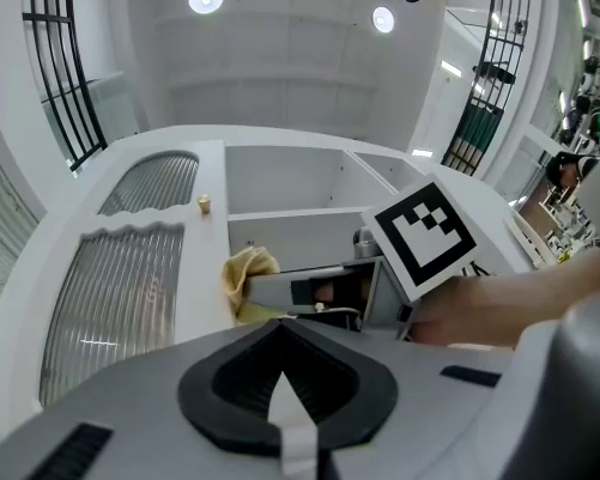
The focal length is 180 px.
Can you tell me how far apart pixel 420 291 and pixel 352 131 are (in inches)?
182.48

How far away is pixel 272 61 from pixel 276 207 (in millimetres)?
3548

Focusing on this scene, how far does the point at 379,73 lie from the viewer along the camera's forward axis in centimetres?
279.8

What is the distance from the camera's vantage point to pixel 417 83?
2851mm

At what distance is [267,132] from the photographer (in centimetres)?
129.4

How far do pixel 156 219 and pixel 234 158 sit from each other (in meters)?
0.336

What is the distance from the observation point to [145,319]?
0.138 m

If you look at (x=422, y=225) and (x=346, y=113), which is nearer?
(x=422, y=225)

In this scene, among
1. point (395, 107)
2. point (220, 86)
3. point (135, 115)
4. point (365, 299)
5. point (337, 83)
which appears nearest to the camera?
point (365, 299)

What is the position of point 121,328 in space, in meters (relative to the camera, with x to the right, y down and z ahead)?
(-0.177, 0.096, 0.124)

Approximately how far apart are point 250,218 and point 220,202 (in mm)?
54

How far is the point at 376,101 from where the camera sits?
3.273 meters

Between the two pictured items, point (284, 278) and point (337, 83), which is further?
point (337, 83)

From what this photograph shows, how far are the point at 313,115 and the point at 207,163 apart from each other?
12.829 ft

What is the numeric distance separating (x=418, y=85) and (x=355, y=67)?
61.70 inches

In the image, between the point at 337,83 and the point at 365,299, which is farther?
the point at 337,83

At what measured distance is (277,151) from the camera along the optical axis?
0.500 m

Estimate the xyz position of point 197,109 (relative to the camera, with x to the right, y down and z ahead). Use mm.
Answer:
(-1914, -2495, 2593)

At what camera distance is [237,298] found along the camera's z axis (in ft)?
0.534

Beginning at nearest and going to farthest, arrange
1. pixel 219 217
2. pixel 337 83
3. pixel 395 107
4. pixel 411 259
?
pixel 411 259 → pixel 219 217 → pixel 337 83 → pixel 395 107

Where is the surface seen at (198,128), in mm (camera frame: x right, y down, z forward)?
(-947, -1058, 1359)

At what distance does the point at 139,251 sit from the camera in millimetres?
183

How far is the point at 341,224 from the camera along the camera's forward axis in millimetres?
350
